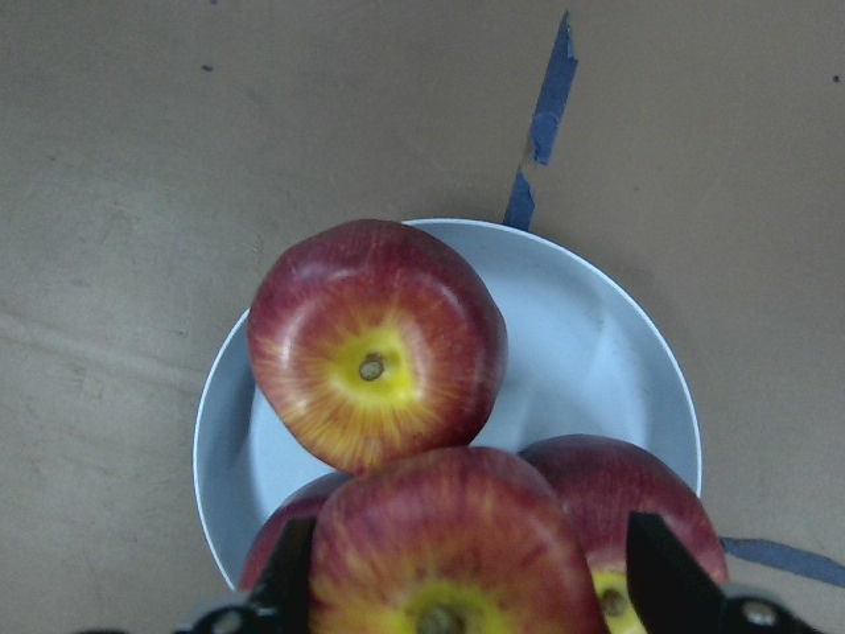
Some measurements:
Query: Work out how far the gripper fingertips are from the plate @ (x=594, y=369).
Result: Roughly 95mm.
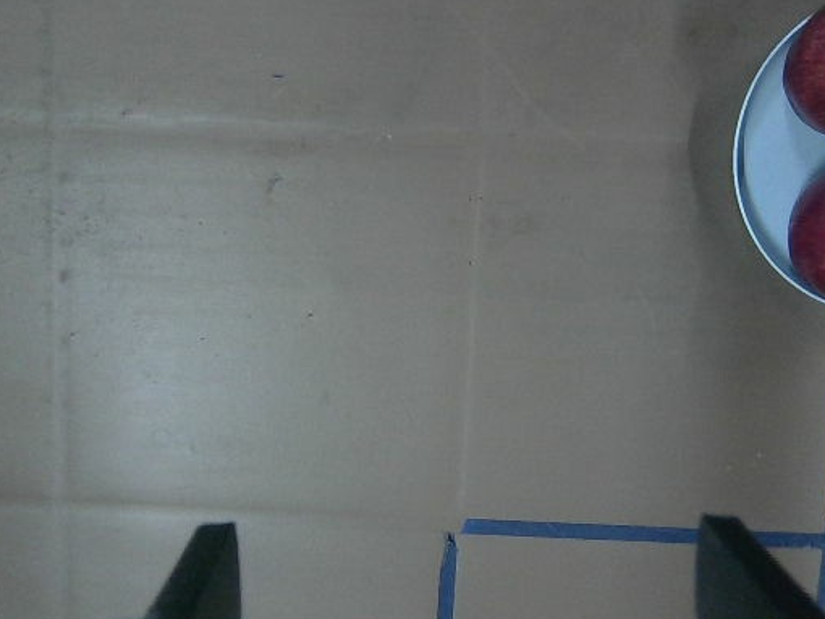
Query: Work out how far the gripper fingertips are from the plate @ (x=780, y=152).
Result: Roughly 360mm.
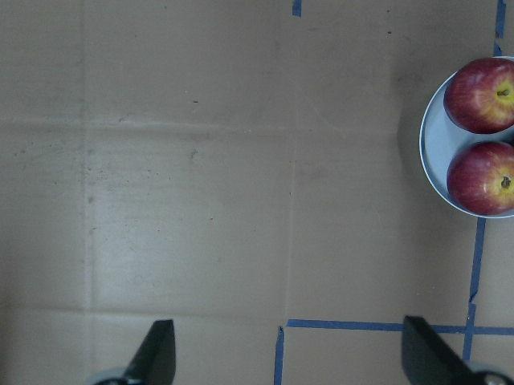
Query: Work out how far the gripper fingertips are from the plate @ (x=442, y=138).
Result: Roughly 363mm.
